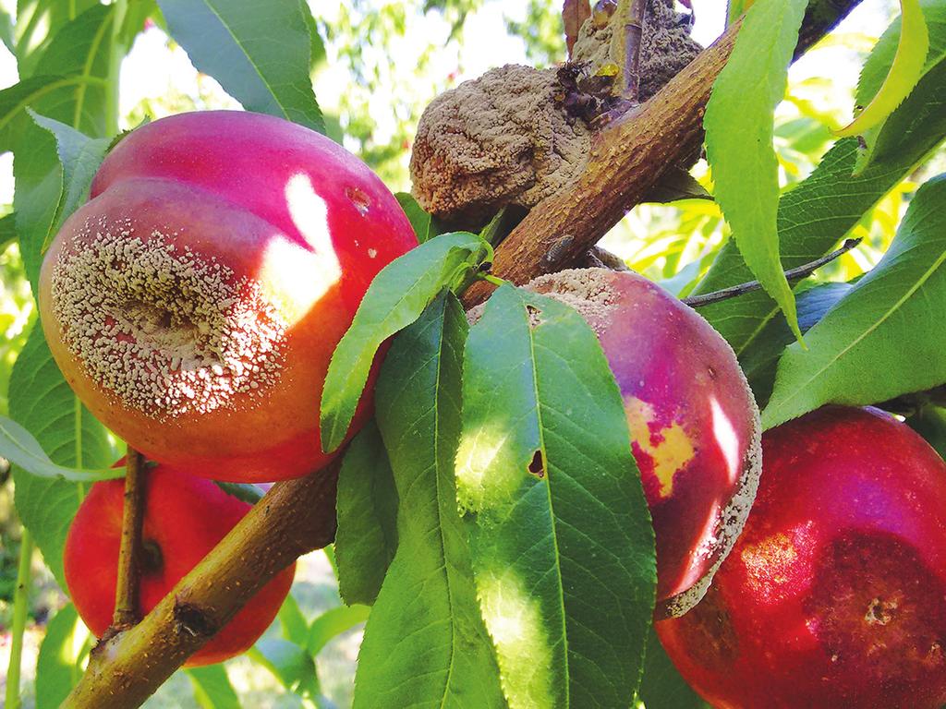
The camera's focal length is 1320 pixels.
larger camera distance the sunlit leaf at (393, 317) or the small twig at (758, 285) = the small twig
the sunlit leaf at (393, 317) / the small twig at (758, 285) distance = 3 inches
